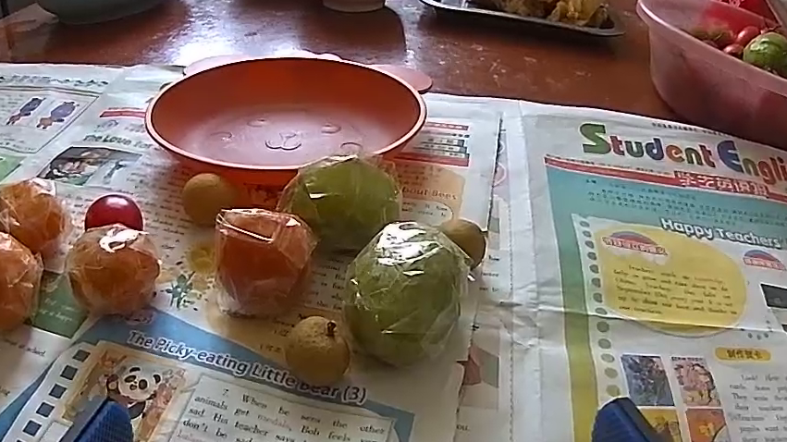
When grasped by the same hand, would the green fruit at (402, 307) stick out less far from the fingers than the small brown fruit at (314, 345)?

no

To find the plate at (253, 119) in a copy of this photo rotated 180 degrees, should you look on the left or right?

right

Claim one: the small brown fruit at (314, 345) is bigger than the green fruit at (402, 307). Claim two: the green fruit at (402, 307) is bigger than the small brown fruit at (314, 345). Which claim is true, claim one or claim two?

claim two

